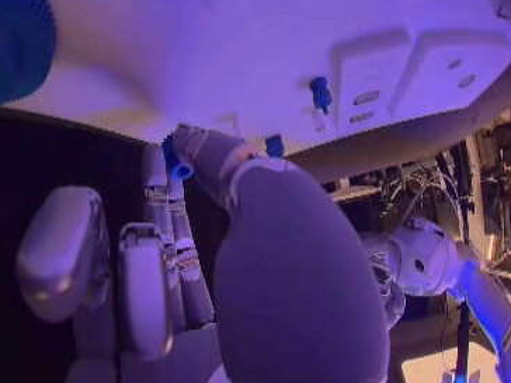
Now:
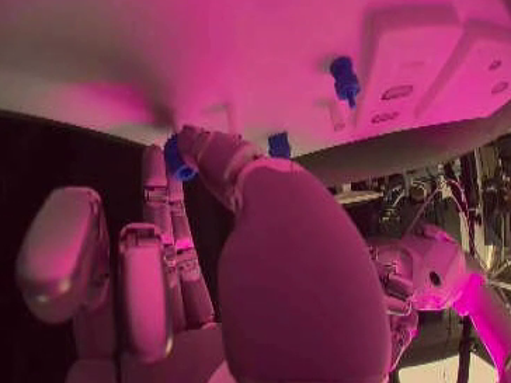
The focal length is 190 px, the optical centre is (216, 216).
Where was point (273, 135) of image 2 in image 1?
[270, 136]
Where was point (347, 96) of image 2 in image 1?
[321, 106]
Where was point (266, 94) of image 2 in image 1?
[261, 107]
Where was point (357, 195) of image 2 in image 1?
[356, 190]
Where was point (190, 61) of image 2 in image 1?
[207, 87]
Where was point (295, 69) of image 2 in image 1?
[282, 88]
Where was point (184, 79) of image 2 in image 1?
[202, 98]
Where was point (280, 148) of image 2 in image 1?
[277, 147]
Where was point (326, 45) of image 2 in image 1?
[303, 71]
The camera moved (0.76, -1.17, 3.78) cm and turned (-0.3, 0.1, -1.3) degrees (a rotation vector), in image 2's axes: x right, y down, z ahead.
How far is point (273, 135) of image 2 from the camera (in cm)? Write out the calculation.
In image 1: (270, 136)
Lens distortion: too large to triangulate
Depth: about 16.4 cm
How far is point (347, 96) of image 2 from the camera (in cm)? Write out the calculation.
In image 1: (321, 106)
Lens distortion: too large to triangulate
Depth: about 8.0 cm
